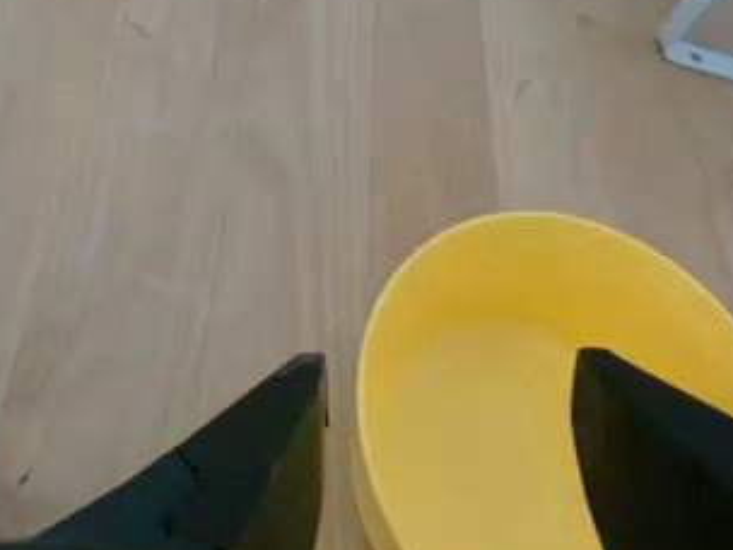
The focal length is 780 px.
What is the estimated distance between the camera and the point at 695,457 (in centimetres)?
7.3

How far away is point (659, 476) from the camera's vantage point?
0.079 m

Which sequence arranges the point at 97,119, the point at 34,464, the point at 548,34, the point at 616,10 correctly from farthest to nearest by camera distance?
1. the point at 616,10
2. the point at 548,34
3. the point at 97,119
4. the point at 34,464

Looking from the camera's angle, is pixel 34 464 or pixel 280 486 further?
pixel 34 464

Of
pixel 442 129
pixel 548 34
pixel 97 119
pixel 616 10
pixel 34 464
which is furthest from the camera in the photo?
pixel 616 10

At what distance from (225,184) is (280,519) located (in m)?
0.178

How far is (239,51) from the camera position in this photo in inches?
10.78

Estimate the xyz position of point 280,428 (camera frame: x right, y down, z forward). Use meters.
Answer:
(-0.009, 0.016, 0.080)

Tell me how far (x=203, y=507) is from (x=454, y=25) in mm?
284

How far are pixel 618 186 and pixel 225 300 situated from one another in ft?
0.523

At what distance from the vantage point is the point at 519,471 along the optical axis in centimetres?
22.2

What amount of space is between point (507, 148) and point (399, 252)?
6.9cm

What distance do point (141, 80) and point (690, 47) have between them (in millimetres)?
248

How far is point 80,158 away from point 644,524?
0.652ft

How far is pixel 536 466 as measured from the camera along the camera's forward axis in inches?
8.84

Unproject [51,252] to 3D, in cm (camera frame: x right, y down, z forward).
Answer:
(-8.7, -0.6, 21.6)

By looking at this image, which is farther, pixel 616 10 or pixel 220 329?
pixel 616 10

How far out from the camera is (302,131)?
26.4 centimetres

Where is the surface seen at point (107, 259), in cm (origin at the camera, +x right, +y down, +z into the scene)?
(-7.3, -0.5, 21.9)

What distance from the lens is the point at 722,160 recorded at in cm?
32.4

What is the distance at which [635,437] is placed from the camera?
8.4cm

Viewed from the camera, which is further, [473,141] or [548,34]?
[548,34]

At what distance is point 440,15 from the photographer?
0.317 metres
